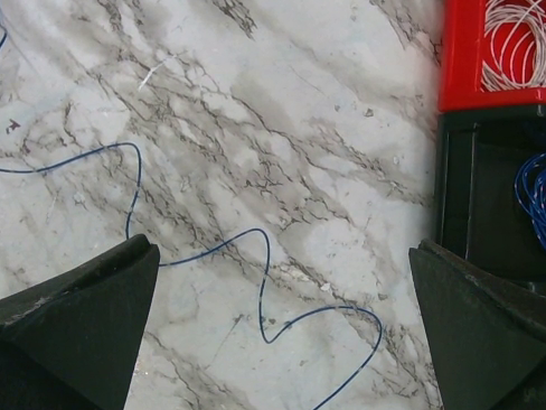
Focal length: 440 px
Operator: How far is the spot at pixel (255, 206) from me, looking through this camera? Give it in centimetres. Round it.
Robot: 31
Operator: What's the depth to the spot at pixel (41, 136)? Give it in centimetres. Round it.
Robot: 29
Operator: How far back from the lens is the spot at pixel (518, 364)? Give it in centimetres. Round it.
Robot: 7
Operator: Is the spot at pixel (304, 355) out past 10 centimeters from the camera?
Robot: yes
